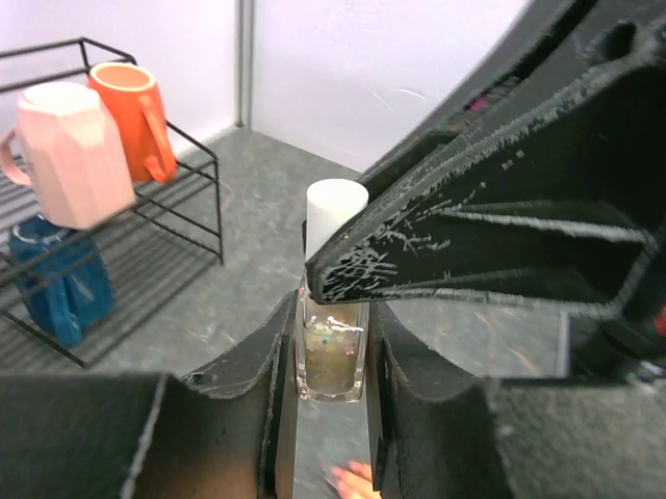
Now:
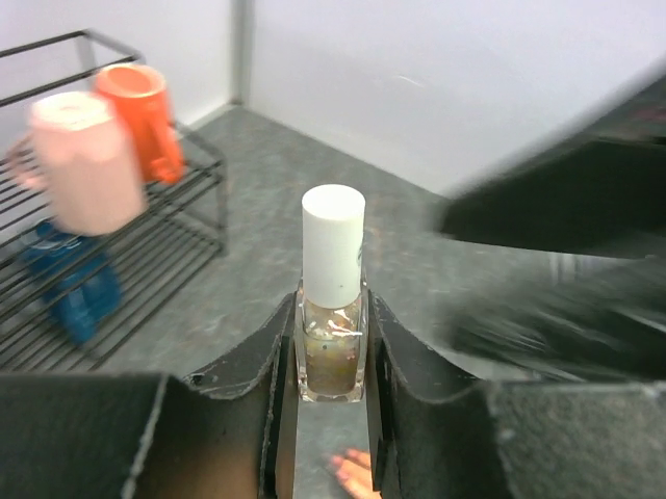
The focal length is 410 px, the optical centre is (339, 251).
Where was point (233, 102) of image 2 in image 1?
[237, 124]
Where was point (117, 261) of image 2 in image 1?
[110, 268]
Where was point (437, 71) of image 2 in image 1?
[435, 80]
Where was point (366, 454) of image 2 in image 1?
[368, 465]
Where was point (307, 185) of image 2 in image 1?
hidden
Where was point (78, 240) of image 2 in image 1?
[66, 235]
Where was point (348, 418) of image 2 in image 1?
[349, 428]
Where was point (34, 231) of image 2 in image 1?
[21, 226]
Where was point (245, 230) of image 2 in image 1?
[244, 239]
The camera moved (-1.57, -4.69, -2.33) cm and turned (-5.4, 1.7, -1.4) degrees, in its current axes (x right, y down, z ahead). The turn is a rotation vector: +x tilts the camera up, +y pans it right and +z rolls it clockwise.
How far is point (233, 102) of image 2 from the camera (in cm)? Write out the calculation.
Same point in image 1: (237, 124)
Lens distortion: small
Without the rotation = (237, 124) rotated by (5.4, -1.7, 1.4) degrees = (224, 76)
Shift in y = 76 - 102 = -26 px
Pixels from centre = 76 - 251 = -175 px
Depth = (focal length * move down - pixels from centre * move ahead) / shift = (410 * (-4.69) - (-175) * (-2.33)) / (-26) = (-1922.9 - 407.75) / (-26) = -2330.65 / (-26) = 89.6 cm
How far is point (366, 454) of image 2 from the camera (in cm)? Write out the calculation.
Same point in image 1: (368, 465)
Lens distortion: small
Without the rotation = (368, 465) rotated by (5.4, -1.7, 1.4) degrees = (350, 418)
Shift in y = 418 - 454 = -36 px
Pixels from centre = 418 - 251 = 167 px
Depth = (focal length * move down - pixels from centre * move ahead) / shift = (410 * (-4.69) - 167 * (-2.33)) / (-36) = (-1922.9 - (-389.11)) / (-36) = -1533.79 / (-36) = 42.6 cm
